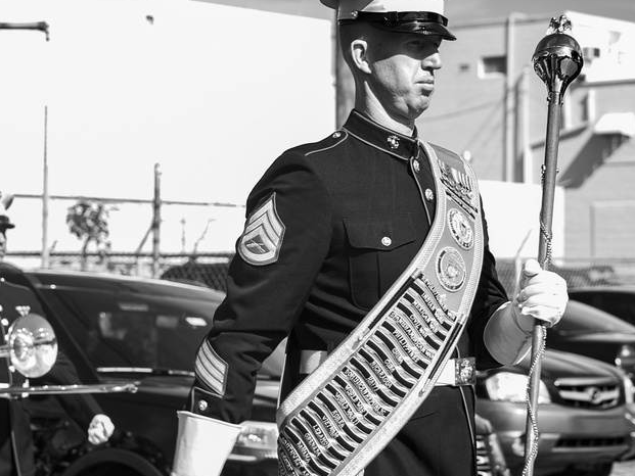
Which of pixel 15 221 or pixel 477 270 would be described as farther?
pixel 15 221

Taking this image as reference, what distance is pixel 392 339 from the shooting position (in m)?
3.31

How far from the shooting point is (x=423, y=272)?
336 centimetres

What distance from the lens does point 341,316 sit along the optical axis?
3345mm

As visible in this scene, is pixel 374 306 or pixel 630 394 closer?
pixel 374 306

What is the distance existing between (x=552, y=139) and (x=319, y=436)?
0.82 m

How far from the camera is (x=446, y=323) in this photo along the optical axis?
3.40m

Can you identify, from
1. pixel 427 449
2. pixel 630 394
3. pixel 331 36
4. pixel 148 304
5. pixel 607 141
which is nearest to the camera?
pixel 427 449

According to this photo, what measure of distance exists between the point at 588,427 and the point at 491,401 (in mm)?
841

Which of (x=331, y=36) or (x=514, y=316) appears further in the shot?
(x=331, y=36)

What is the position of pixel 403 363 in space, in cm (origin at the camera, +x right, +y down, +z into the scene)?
(19, 28, 332)

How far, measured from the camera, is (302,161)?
131 inches

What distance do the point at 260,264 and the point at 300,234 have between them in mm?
110

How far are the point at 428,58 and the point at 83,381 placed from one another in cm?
374

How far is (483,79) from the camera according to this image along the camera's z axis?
47.6 meters

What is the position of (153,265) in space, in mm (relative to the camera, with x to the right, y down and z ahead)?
(-1581, 262, 14573)

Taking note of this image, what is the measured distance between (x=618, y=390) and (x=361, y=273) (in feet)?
27.8

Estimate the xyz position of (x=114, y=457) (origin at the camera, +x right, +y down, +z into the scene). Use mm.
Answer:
(-863, 930, 6376)

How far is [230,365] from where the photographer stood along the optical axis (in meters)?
3.14

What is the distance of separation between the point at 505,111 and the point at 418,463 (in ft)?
146

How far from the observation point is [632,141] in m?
43.3

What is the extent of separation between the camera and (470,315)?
3579 millimetres

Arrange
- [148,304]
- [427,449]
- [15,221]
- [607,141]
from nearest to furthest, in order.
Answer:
[427,449]
[148,304]
[15,221]
[607,141]
